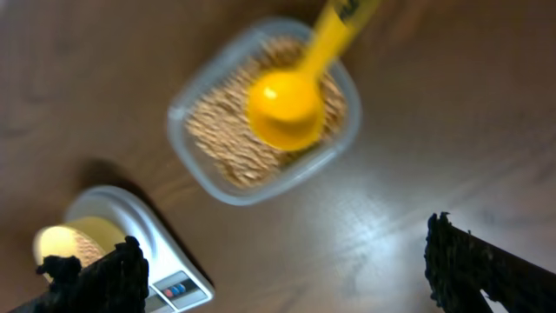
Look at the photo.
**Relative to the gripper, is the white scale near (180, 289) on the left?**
yes

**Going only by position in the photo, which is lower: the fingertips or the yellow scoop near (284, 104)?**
the fingertips

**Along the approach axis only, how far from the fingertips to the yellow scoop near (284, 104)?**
about 0.156 meters

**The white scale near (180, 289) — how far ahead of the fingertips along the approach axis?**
about 0.210 meters

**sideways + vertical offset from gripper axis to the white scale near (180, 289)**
left: 0.136 meters, then down: 0.268 meters

